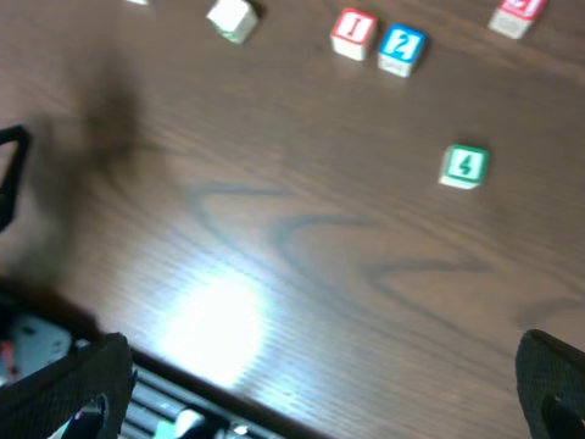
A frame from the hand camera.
In the picture, if the wooden cube at (237, 23) slid a little to the left, would the sideways gap between the wooden cube at (237, 23) and the green-faced cube at (463, 170) widen? yes
Which side of the wooden cube at (237, 23) needs a block so the green-faced cube at (463, 170) can't slide sideways into it, right or left, from the camera's view? right
